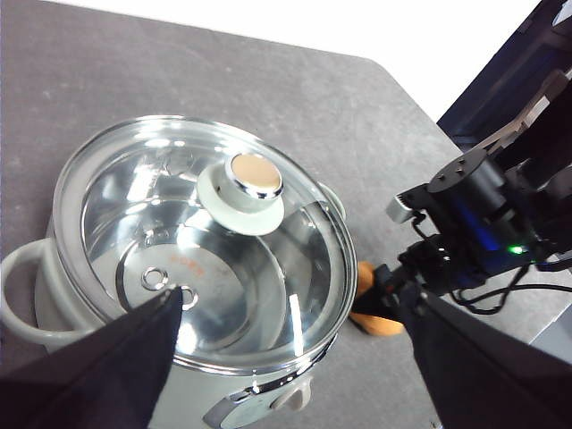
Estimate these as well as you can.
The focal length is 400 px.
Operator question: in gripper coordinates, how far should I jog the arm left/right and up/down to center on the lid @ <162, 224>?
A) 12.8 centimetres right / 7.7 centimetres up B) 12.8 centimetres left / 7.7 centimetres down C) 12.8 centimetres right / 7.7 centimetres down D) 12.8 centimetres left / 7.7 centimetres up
B) 12.8 centimetres left / 7.7 centimetres down
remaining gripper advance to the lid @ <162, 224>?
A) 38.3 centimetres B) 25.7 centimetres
B) 25.7 centimetres
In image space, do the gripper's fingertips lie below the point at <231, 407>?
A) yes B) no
B) no
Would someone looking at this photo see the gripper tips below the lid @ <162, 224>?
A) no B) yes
B) yes
